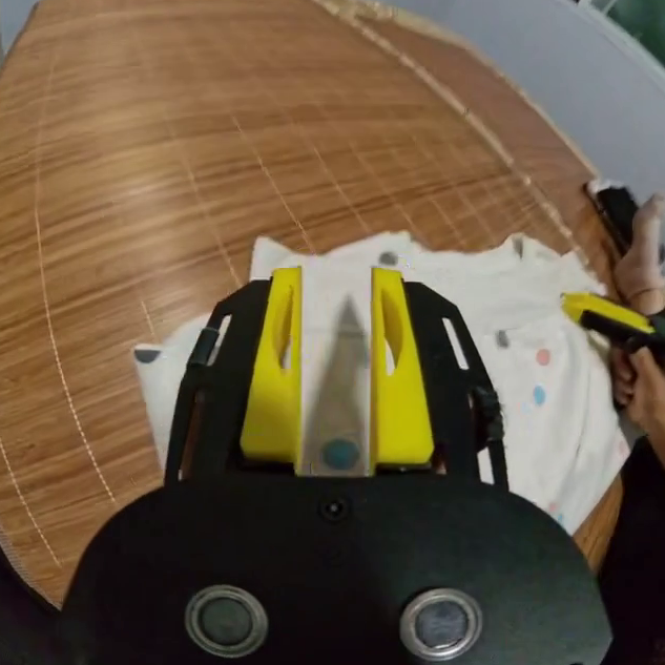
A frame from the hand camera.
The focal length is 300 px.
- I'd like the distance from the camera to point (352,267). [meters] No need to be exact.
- 0.29 m.
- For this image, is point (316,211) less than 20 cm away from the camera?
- No.
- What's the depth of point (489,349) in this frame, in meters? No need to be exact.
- 0.31 m.
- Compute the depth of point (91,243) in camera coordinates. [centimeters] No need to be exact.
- 22 cm.
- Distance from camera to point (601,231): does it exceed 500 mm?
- Yes.
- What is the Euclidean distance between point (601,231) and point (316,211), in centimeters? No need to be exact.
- 96 cm.
